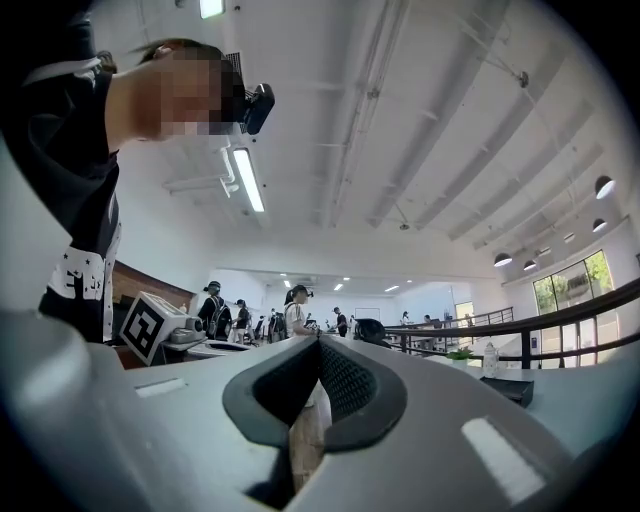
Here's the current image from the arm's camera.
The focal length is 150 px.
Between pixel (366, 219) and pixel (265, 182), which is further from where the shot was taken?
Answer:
pixel (366, 219)
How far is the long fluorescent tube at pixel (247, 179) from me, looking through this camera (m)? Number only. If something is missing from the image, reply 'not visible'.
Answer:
1.9
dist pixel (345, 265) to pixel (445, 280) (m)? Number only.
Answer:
3.4
